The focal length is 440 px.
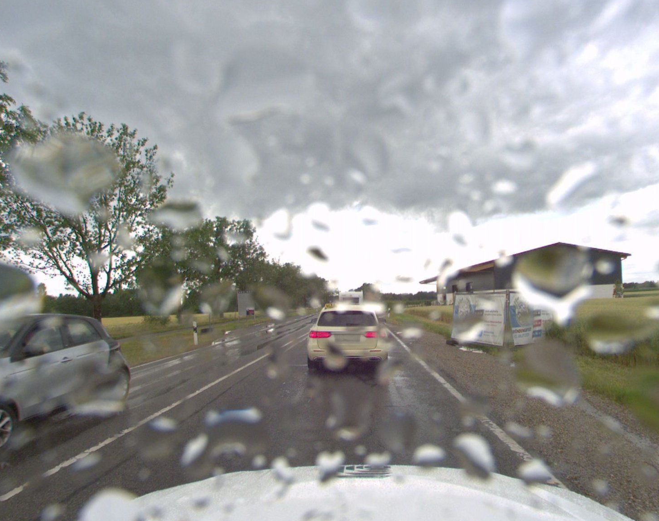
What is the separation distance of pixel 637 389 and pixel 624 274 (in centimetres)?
8090

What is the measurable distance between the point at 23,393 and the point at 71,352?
0.99 metres

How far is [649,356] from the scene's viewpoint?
31.5ft

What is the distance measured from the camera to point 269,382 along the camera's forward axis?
8.32 m

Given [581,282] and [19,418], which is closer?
[19,418]

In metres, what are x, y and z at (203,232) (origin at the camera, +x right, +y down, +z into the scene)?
(-12.99, -2.64, 46.41)

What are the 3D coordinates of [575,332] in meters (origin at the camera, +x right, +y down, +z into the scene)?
(7.46, 2.16, 12.75)

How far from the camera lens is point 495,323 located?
551 inches

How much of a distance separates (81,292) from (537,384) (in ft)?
95.5

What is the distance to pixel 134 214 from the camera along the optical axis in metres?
28.5

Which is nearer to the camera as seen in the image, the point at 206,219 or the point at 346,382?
the point at 346,382

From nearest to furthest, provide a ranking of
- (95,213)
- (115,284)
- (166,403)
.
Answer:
(166,403)
(95,213)
(115,284)

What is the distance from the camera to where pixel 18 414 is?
5252 millimetres

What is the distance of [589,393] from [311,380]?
500 cm

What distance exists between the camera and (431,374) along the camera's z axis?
8596mm

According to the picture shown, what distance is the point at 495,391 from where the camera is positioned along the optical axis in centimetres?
716

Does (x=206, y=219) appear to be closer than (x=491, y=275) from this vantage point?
Yes

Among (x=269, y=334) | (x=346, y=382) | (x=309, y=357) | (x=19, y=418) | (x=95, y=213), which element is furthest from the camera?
(x=95, y=213)

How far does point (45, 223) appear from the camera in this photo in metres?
26.5

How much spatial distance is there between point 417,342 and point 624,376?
348 inches

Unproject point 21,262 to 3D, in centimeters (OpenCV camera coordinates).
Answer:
(-1830, 23, 2709)

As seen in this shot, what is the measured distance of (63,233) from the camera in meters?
24.3

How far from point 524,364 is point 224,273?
4607 centimetres
